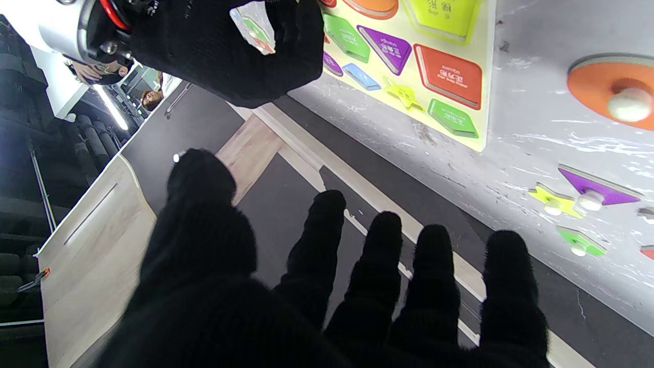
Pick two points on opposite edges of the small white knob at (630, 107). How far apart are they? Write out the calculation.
True size ≈ 1.4 cm
Edges: (630, 88), (630, 122)
Apparent size = 122 - 88 = 34 px
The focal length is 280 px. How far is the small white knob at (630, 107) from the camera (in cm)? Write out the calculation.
Depth = focal length · true size / apparent size = 280 · 1.4 / 34 = 11.5 cm
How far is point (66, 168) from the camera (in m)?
2.667
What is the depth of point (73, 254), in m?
0.951
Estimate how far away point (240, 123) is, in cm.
88.3
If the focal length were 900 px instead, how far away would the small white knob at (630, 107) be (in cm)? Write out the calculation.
Depth = focal length · true size / apparent size = 900 · 1.4 / 34 = 37.1 cm
